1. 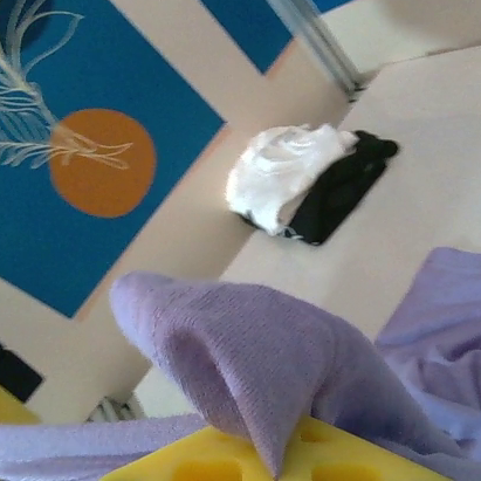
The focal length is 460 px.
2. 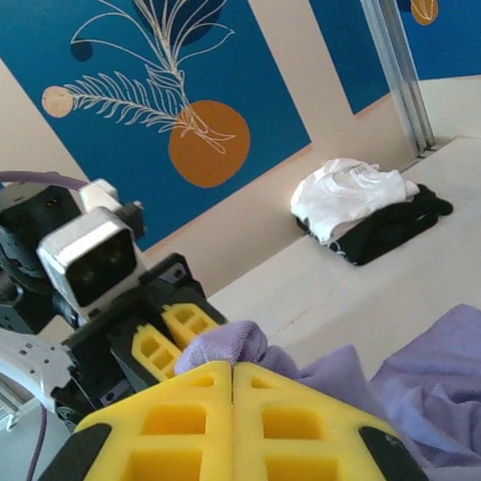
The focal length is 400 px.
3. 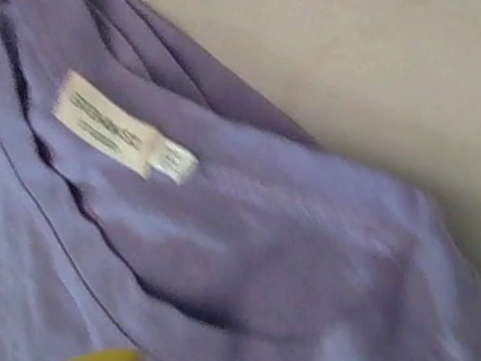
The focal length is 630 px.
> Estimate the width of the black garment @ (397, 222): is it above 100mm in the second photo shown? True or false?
False.
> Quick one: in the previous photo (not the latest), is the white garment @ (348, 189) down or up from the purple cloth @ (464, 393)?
Up.
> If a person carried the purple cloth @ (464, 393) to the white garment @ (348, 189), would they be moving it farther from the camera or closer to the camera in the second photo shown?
Farther.
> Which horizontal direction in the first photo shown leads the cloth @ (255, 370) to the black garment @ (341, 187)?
Right.
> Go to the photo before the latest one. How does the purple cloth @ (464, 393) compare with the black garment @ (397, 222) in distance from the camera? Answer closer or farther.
Closer.
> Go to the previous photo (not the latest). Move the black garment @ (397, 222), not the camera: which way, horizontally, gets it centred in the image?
Left.
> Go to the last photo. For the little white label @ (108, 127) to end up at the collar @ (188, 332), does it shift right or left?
Right.
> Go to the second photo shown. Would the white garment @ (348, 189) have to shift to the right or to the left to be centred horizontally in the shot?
Left.
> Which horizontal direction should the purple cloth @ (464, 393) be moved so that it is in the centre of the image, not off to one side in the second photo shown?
Left.
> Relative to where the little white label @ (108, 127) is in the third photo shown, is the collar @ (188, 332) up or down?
Down.
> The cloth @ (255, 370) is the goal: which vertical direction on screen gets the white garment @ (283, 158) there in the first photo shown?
Down.
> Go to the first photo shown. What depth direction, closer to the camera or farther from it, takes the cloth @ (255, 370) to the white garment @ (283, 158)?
Farther.
